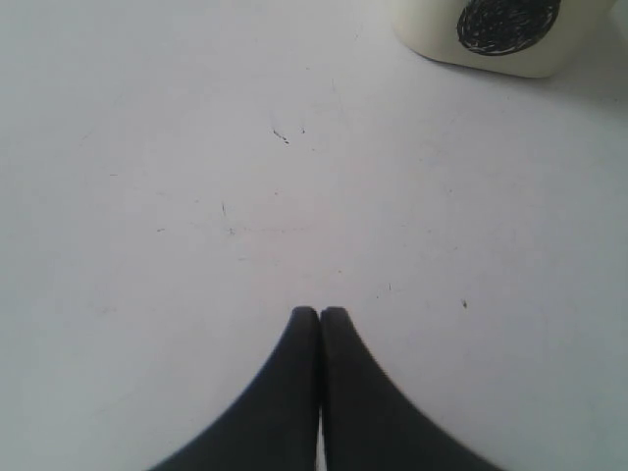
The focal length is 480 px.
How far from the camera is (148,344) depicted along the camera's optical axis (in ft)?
0.74

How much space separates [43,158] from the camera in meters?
0.29

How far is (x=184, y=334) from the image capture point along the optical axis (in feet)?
0.77

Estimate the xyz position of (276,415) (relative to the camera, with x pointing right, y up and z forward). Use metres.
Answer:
(-0.005, -0.030, 0.072)

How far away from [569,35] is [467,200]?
193 millimetres

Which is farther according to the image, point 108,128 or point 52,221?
point 108,128

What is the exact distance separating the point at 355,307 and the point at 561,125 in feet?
0.89

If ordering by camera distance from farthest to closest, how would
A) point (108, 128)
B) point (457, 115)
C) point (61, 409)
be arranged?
1. point (457, 115)
2. point (108, 128)
3. point (61, 409)

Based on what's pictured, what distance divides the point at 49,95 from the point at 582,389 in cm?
37.4

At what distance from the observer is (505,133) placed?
0.40 meters

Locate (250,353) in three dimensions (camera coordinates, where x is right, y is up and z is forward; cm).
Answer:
(-3.0, -6.8, 23.4)

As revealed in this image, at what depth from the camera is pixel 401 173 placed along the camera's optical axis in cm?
34.6

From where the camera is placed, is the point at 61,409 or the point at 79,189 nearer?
the point at 61,409

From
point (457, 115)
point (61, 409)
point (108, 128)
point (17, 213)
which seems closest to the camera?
point (61, 409)

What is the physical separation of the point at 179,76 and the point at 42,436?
0.26 meters

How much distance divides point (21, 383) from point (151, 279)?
0.07 meters

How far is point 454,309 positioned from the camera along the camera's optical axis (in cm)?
28.0

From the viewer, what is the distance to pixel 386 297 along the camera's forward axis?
27.6 centimetres

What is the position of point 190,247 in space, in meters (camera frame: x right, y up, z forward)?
(-0.068, -0.019, 0.270)

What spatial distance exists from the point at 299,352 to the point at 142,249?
194 mm

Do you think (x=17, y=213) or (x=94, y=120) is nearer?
(x=17, y=213)

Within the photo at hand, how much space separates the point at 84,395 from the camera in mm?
205

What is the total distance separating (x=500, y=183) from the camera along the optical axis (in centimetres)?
35.8
